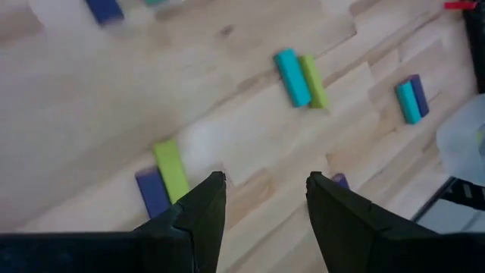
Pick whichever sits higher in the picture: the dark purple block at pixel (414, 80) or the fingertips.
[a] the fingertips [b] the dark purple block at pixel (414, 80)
b
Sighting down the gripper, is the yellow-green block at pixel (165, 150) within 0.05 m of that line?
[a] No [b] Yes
a
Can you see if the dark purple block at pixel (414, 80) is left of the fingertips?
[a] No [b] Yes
a
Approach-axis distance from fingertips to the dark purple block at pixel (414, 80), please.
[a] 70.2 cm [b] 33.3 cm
b
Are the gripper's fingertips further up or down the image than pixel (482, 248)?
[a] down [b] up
b
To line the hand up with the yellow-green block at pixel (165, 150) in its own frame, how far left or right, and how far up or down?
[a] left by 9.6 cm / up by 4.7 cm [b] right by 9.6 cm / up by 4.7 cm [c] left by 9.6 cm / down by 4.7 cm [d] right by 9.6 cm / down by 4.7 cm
c
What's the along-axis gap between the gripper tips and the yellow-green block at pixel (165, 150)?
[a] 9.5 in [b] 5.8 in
b
